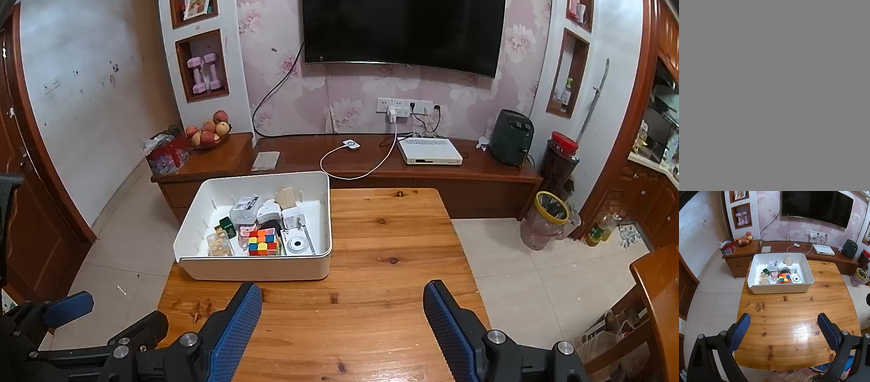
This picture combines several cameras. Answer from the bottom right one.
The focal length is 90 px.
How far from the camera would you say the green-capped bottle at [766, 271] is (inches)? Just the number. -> 19.3
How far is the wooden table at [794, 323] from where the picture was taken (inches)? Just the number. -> 14.0
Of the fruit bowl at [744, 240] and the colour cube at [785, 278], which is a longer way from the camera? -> fruit bowl
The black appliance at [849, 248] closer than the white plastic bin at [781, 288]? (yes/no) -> No.
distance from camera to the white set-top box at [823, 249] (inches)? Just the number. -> 43.4
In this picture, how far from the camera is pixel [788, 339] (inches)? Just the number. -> 12.5
